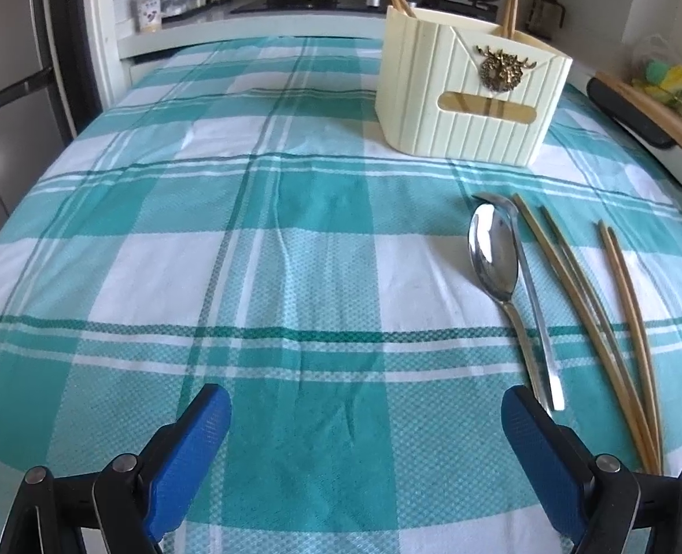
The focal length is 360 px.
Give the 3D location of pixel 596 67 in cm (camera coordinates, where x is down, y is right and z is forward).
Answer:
(-63.0, 73.2, 71.4)

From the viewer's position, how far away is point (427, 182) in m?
0.273

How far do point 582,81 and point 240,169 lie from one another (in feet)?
2.425

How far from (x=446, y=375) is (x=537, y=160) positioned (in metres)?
0.281

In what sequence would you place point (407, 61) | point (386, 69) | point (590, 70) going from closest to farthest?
point (407, 61), point (386, 69), point (590, 70)

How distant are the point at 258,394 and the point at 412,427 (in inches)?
2.83

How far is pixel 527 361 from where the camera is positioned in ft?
0.557

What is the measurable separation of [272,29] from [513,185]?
1.965ft

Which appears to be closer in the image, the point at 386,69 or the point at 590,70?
the point at 386,69

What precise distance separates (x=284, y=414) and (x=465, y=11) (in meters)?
1.029

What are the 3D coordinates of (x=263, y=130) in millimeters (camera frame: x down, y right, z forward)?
(-142, -76, 321)

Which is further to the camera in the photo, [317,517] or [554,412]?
[554,412]

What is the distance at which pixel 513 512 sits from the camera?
118mm

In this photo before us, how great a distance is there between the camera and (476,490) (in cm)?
12.7

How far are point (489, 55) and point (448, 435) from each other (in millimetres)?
269

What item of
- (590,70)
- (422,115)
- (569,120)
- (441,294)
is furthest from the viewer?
(590,70)

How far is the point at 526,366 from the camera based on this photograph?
0.168 metres

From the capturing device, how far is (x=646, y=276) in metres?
0.224

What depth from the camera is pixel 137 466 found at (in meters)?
0.068

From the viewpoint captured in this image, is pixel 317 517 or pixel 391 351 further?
pixel 391 351

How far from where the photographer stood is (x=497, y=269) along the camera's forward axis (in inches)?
7.86

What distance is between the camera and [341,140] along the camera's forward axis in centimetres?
31.3

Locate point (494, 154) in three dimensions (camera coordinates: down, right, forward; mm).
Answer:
(-116, 142, 300)
